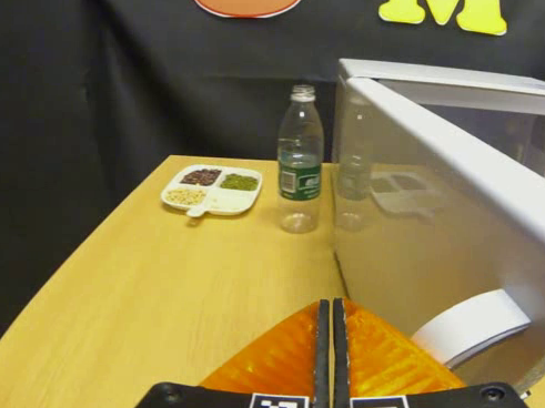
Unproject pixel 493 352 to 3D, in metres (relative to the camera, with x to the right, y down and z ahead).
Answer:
(0.083, 0.073, 0.113)

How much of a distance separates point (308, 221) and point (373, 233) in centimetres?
21.0

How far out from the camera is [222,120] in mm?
739

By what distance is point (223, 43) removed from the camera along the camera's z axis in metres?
0.668

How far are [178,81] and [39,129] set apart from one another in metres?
0.330

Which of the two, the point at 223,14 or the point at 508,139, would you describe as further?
the point at 223,14

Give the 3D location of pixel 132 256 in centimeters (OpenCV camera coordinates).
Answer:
(-17.6, 7.8, 41.7)

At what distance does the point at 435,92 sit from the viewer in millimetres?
324

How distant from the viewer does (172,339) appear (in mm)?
305

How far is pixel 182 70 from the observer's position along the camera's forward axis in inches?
27.18

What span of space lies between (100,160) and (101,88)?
182mm

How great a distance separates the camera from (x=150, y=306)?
0.343 metres

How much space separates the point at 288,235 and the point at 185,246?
0.134 metres

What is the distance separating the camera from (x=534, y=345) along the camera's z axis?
91 mm

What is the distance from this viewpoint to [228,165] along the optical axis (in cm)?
68.2

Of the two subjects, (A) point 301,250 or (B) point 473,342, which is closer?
(B) point 473,342

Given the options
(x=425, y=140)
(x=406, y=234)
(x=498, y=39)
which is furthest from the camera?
(x=498, y=39)
